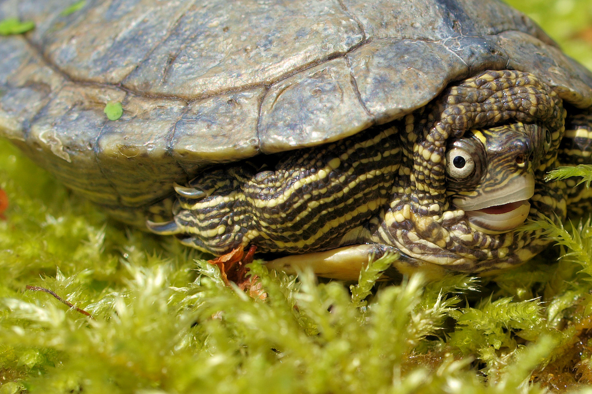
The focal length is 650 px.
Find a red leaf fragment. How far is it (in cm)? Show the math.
Position in the image: (239, 270)
Edge pixels: (224, 254), (264, 300)
Size in pixels = sqrt((264 - 224)**2 + (300 - 254)**2) = 61 px
Physical size ~ 1.1 cm
Depth = focal length * physical size / size in pixels = 650 * 1.1 / 61 = 11.7 cm
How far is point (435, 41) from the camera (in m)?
0.115
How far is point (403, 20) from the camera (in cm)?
11.7
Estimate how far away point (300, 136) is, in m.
0.105
